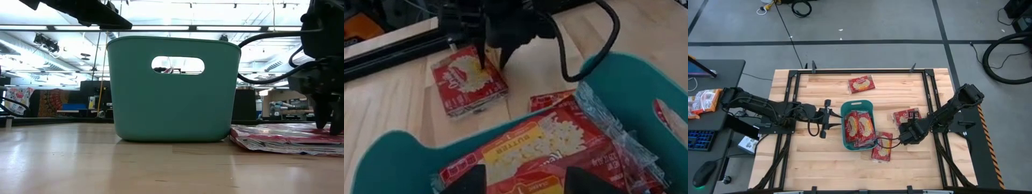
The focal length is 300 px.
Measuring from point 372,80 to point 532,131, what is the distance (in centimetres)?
45.5

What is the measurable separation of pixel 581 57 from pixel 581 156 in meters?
0.294

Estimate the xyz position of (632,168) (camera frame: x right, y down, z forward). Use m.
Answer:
(0.096, 0.059, 0.251)

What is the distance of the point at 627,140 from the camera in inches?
10.69

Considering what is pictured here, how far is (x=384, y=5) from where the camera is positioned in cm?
317.8

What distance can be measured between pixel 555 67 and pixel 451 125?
7.47 inches

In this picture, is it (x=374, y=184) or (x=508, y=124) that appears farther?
(x=508, y=124)

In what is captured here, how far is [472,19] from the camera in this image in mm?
465

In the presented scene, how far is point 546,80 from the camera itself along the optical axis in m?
0.483

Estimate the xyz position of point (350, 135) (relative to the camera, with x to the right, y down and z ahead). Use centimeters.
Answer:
(-28.2, 6.5, 49.8)

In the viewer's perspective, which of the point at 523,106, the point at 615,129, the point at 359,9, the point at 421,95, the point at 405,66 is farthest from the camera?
the point at 359,9

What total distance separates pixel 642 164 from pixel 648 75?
7.6 cm

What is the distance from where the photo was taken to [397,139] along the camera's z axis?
291mm

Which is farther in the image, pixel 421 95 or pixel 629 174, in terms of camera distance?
pixel 421 95

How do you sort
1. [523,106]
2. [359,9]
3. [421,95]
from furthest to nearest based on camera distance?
1. [359,9]
2. [421,95]
3. [523,106]

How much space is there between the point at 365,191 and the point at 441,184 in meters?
0.068

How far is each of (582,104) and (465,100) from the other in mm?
220

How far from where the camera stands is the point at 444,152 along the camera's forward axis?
1.042ft

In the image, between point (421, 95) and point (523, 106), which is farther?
point (421, 95)

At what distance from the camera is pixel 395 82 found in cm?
59.1

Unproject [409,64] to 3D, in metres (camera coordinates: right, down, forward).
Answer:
(-0.225, -0.068, 0.637)

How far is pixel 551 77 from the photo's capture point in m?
0.485

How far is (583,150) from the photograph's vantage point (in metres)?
0.245
